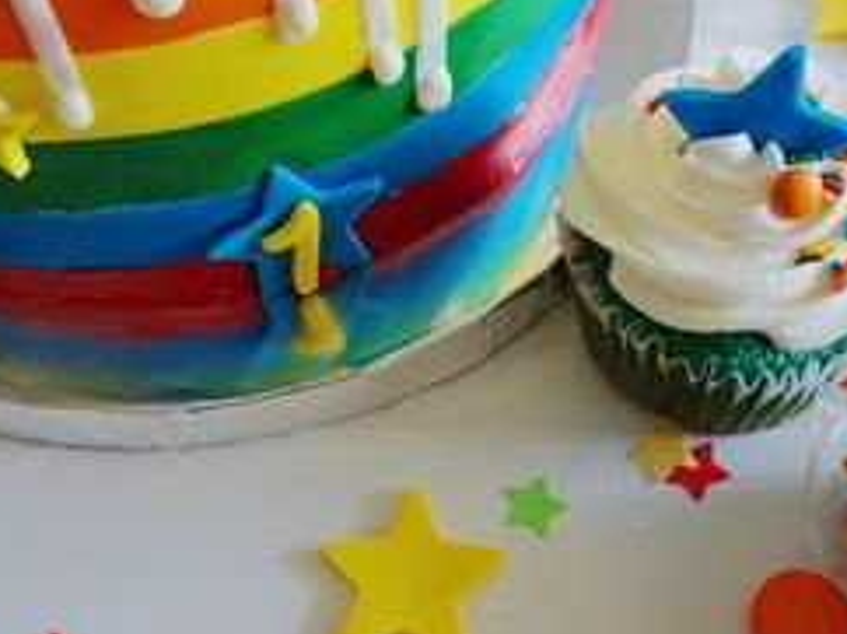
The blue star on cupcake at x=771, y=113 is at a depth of 517 millimetres.
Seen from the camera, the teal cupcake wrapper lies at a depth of 531 millimetres.
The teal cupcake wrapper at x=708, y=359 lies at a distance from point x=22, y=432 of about 152 millimetres.
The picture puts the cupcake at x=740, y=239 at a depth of 520 millimetres.
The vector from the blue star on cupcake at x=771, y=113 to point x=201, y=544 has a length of 152 millimetres.
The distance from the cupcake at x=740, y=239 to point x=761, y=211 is 8 millimetres.
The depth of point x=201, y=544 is 559 millimetres.
